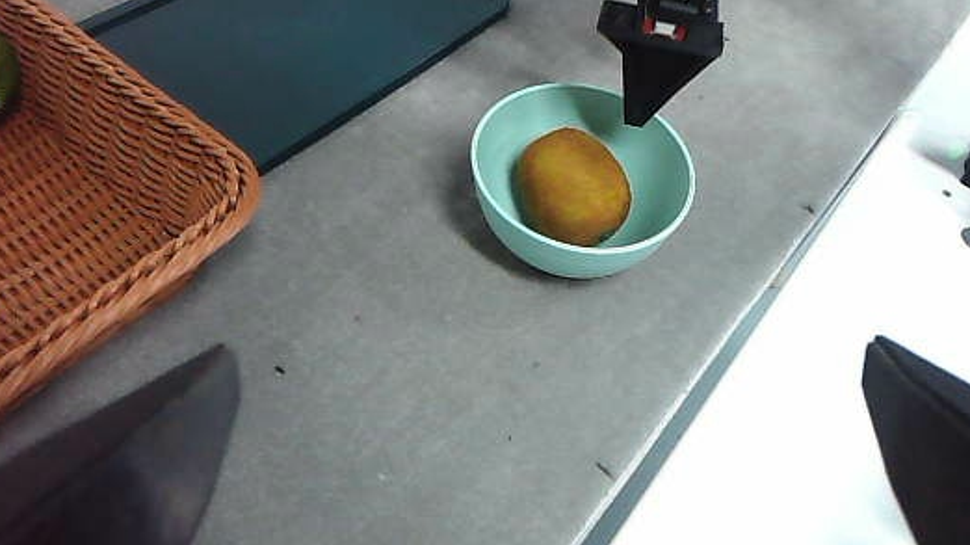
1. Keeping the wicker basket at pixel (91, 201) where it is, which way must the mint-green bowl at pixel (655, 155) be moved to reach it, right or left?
left
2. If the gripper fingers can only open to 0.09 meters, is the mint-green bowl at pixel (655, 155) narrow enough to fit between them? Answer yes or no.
no
